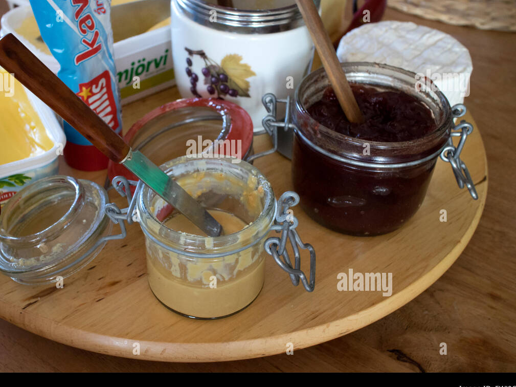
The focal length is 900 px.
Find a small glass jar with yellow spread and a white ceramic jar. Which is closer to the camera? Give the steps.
Small glass jar with yellow spread: pixel (207, 258), depth ≈ 51.0 cm
White ceramic jar: pixel (240, 33), depth ≈ 62.2 cm
Depths: 51.0 < 62.2
Answer: small glass jar with yellow spread
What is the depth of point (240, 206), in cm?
56.5
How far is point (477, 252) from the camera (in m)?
0.634
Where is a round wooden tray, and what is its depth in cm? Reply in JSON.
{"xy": [246, 333], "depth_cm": 53.0}
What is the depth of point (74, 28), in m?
0.578
